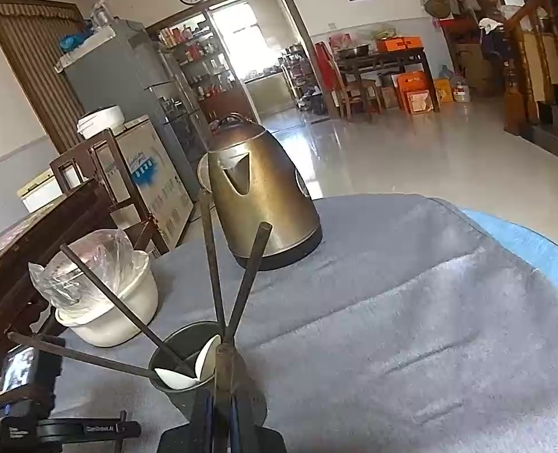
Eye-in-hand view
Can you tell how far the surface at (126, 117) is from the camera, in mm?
2631 mm
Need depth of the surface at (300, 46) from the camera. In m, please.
4.078 m
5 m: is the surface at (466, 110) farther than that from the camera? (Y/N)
N
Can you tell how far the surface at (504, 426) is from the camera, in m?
0.214 m
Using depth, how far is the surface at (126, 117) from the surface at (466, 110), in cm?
340.5 cm
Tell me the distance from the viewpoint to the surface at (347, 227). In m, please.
0.582 m
